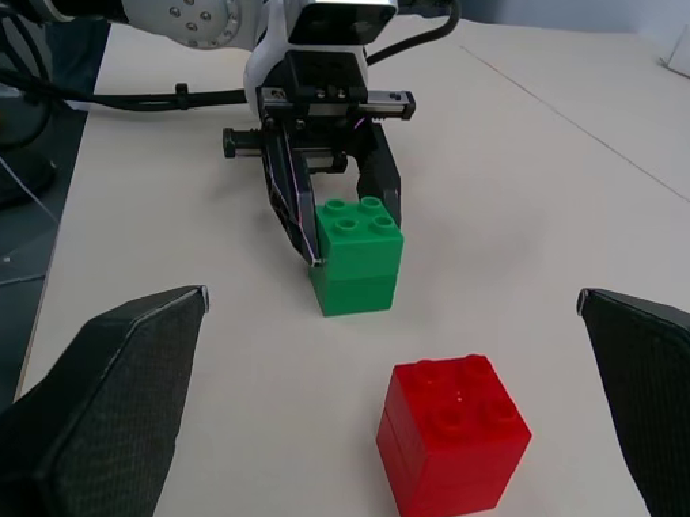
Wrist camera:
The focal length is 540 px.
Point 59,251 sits twenty-four centimetres from the camera.
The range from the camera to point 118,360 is seven centimetres.
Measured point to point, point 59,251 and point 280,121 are twelve centimetres apart.
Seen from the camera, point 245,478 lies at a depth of seventeen centimetres.
